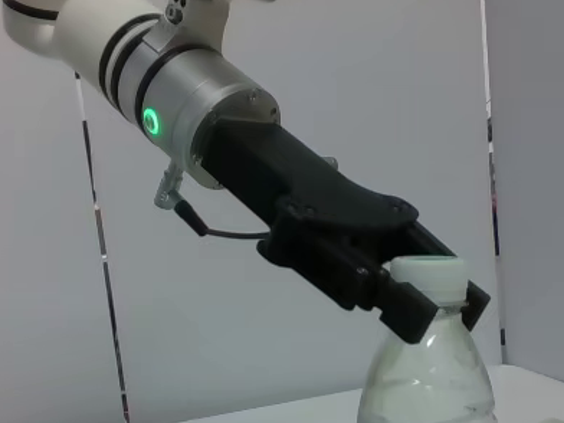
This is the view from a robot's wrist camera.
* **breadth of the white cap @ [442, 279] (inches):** 0.7
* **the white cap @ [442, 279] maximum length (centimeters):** 3.3
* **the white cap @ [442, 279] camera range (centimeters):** 37.5
